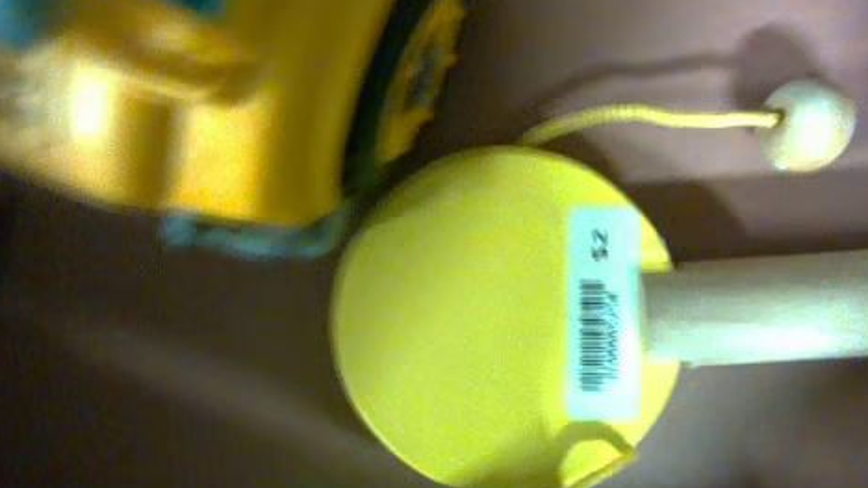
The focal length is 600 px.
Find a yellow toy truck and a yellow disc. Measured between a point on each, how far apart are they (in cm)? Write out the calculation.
Yellow toy truck: at (214, 102), depth ≈ 5.3 cm
Yellow disc: at (449, 307), depth ≈ 8.8 cm
Offset in the image plane ≈ 2.7 cm
Depth offset = 8.8 - 5.3 = 3.5 cm
Total distance = √(offset in the image plane² + depth offset²) = √(2.7² + 3.5²) = 4.4 cm
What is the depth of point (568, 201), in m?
0.084
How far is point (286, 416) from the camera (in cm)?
11.1
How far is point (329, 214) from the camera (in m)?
0.077
